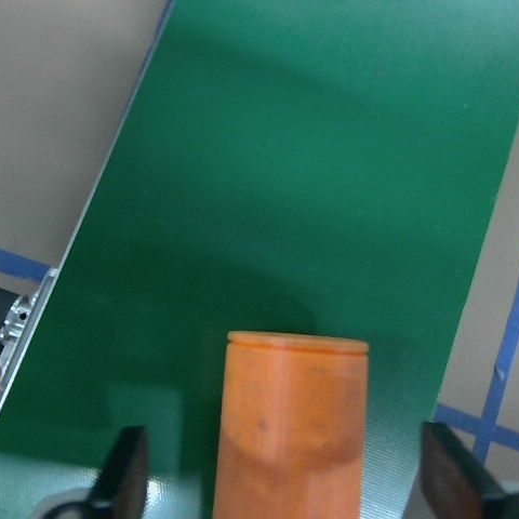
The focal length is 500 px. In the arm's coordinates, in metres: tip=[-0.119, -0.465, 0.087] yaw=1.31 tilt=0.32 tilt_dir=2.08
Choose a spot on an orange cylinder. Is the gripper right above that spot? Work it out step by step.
Orange cylinder: pixel (295, 388)
Spot straight below the gripper: (280, 441)
Gap right in the image ≈ 0.001 m
Gap up in the image ≈ 0.018 m
Image right, in the arm's axes = (cos(yaw), sin(yaw)) = (cos(1.31), sin(1.31)) = (0.258, 0.966)
Image up, in the arm's axes = (-sin(yaw), cos(yaw)) = (-0.966, 0.258)
Move = gap right · image right + gap up · image up = 0.001 · (0.258, 0.966) + 0.018 · (-0.966, 0.258) = (-0.017, 0.006) m
Goal = tip + move = (-0.119, -0.465) + (-0.017, 0.006) = (-0.136, -0.459) m
Distance to move = √((-0.017)² + 0.006²) = 0.018 m
Lined up (within 0.02 m)? 0.018 < 0.02, so yes
